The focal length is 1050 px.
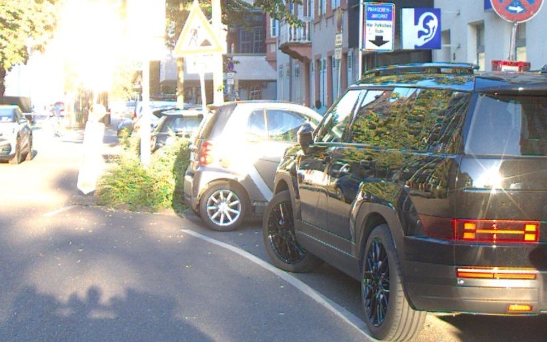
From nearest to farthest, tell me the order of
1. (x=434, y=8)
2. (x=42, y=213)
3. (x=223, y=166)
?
(x=223, y=166) < (x=42, y=213) < (x=434, y=8)

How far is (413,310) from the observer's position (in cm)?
664

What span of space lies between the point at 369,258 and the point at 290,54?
3476 centimetres

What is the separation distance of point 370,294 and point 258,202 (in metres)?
4.80

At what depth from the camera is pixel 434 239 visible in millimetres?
6259

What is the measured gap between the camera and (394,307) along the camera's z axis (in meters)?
6.79

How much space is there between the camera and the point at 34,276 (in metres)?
9.19

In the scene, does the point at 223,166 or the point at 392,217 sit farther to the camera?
the point at 223,166

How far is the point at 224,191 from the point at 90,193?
6.75 metres

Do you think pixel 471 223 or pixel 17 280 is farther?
pixel 17 280

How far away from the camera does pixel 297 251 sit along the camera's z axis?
971cm

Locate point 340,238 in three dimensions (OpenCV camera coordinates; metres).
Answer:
(0.51, 0.49, 8.11)

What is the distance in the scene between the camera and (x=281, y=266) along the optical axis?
995cm

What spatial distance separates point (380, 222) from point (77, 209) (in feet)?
30.3

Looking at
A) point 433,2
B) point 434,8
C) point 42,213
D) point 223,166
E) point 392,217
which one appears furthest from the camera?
point 433,2

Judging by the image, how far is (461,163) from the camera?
6.06m

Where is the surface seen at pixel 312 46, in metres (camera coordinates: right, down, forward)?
(1.45, -4.46, 39.55)

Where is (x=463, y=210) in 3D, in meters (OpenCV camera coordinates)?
(1.09, 0.22, 6.14)

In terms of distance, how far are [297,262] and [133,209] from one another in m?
6.43

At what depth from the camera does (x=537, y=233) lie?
6.08 meters

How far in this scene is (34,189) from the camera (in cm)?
1973

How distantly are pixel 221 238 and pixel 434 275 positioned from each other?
5939 millimetres

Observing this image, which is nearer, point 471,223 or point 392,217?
point 471,223
